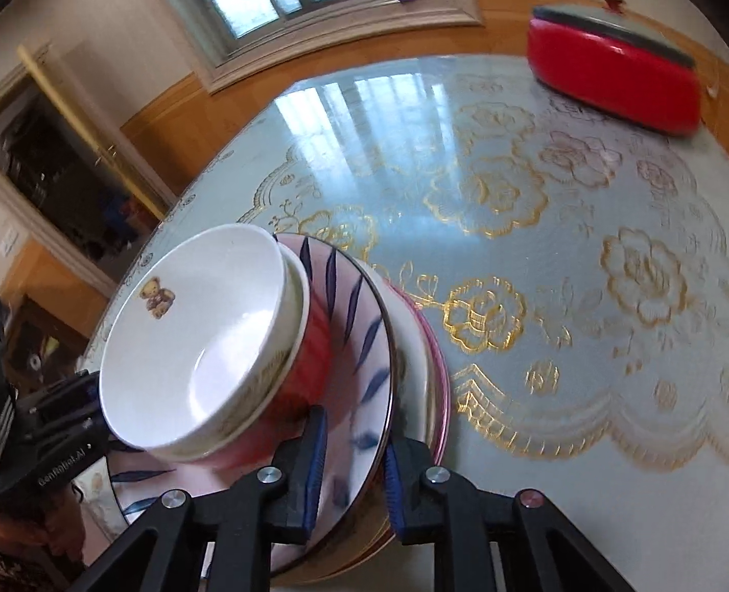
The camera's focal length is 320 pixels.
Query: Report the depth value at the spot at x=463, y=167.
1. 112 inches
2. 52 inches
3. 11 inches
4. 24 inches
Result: 3.
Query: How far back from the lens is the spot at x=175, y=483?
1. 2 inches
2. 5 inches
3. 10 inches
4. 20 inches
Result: 2.
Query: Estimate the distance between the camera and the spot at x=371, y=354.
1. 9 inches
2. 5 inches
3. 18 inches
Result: 2.
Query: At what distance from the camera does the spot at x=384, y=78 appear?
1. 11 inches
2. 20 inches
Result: 2.
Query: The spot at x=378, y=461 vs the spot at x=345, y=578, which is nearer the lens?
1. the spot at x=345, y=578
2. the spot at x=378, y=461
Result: 2.
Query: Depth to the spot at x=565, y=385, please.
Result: 6 inches
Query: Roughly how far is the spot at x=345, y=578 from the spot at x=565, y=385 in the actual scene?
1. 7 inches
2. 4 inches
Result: 1.
